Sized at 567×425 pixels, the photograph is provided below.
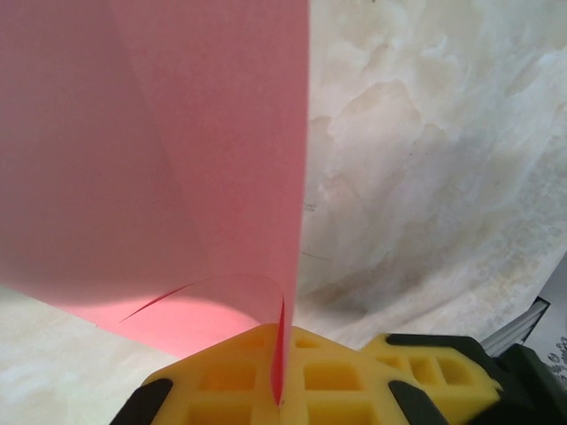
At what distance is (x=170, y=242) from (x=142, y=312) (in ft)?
0.08

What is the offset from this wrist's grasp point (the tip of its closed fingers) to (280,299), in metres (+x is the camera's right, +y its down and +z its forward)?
(0.000, 0.000, 0.046)

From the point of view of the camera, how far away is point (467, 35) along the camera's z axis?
0.13m

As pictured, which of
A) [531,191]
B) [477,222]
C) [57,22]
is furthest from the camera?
[531,191]

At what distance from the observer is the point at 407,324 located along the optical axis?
237 mm

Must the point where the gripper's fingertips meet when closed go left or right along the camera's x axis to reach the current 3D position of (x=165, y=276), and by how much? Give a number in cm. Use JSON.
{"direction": "left", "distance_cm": 3.4}

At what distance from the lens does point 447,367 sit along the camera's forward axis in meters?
0.11

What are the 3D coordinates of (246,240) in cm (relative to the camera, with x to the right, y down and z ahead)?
(-1.0, 0.8, 11.4)

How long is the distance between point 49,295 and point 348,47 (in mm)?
105

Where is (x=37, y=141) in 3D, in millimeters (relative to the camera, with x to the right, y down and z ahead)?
(-48, -15, 69)

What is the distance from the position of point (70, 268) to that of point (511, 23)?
0.590 ft

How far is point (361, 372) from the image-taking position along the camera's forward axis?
67mm

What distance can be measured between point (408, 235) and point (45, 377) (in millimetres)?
159

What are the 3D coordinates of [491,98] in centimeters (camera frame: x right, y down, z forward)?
(9.8, -5.3, 15.8)

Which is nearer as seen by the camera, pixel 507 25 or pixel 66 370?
pixel 66 370

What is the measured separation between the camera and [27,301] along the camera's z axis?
8.5 centimetres

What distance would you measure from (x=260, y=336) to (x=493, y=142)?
165mm

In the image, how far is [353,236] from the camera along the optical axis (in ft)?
0.49

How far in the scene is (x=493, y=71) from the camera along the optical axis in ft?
0.49

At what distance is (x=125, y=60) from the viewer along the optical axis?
71mm

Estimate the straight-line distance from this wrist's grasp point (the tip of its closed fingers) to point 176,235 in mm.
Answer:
41

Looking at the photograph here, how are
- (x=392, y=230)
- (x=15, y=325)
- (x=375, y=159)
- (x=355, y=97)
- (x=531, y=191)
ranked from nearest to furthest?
(x=15, y=325) → (x=355, y=97) → (x=375, y=159) → (x=392, y=230) → (x=531, y=191)

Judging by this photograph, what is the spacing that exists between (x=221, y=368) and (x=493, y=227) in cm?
23.4

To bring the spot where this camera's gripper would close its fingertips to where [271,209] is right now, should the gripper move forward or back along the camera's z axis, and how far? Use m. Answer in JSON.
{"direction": "forward", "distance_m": 0.021}

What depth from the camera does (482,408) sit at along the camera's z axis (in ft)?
0.34

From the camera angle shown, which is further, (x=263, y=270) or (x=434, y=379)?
(x=263, y=270)
